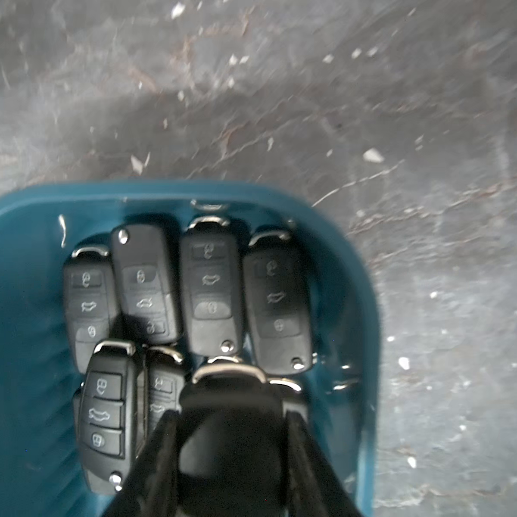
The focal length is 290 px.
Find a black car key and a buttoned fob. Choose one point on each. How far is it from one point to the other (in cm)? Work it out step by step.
Black car key: pixel (273, 272), depth ≈ 14.2 cm
Buttoned fob: pixel (107, 408), depth ≈ 14.3 cm
Gap across the image ≈ 10.3 cm
Depth gap = 14.3 - 14.2 = 0.1 cm
Straight-line distance = sqrt(gap across the image^2 + depth gap^2) = sqrt(10.3^2 + 0.1^2) = 10.3 cm
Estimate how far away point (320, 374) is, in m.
0.149
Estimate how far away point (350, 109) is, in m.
0.145
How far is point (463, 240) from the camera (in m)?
0.147
